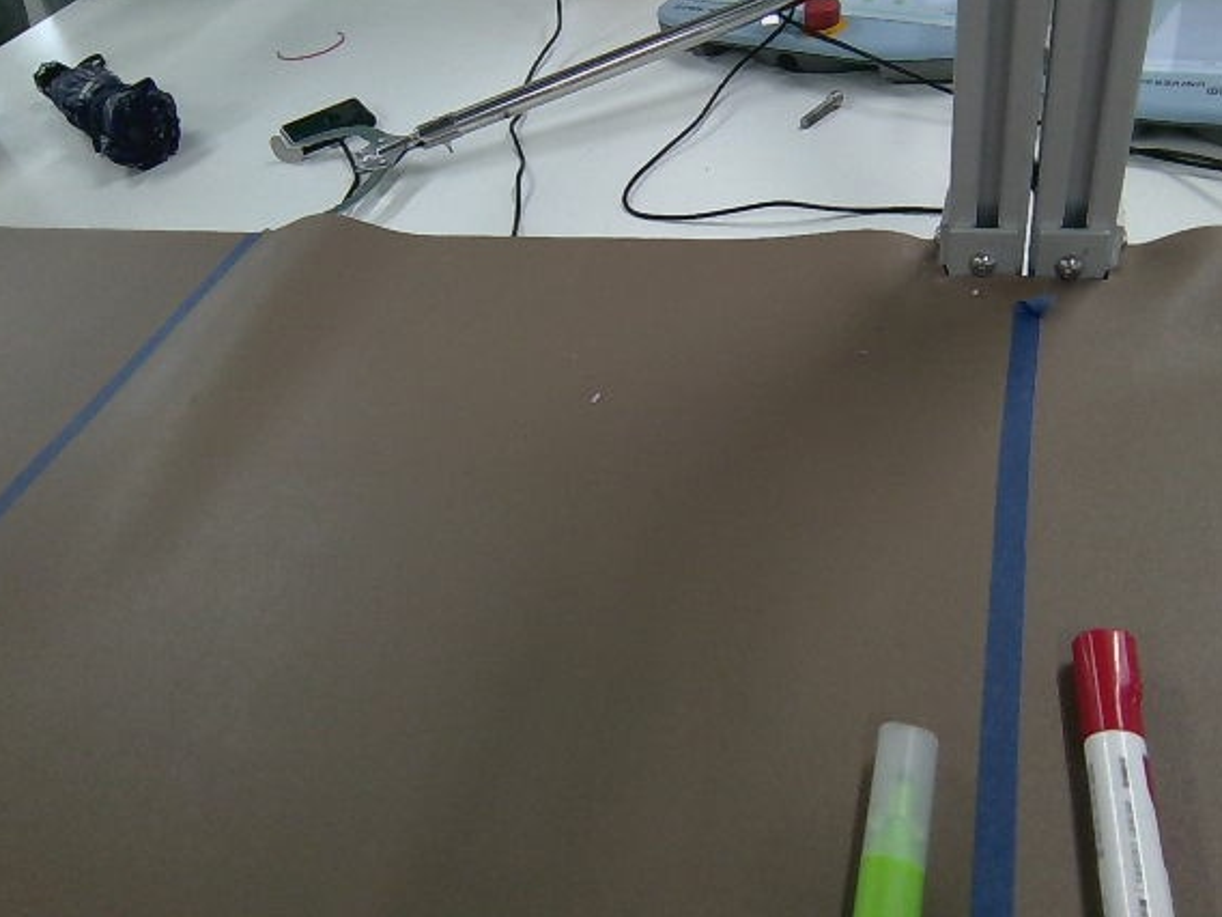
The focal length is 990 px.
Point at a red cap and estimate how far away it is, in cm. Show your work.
Pixel: (1104, 653)
Opposite edges: (1104, 628), (1112, 727)
Apparent size = √((1112 - 1104)² + (727 - 628)²) = 99 px
Actual size ≈ 2.8 cm
Distance = focal length · actual size / apparent size = 990 · 2.8 / 99 = 28.0 cm
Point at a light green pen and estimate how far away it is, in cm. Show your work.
Pixel: (889, 883)
Opposite edges: (866, 837), (926, 844)
Apparent size = √((926 - 866)² + (844 - 837)²) = 60 px
Actual size ≈ 1.5 cm
Distance = focal length · actual size / apparent size = 990 · 1.5 / 60 = 24.8 cm
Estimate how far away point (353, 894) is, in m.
0.27
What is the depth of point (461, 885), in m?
0.27
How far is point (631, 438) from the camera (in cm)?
38.2
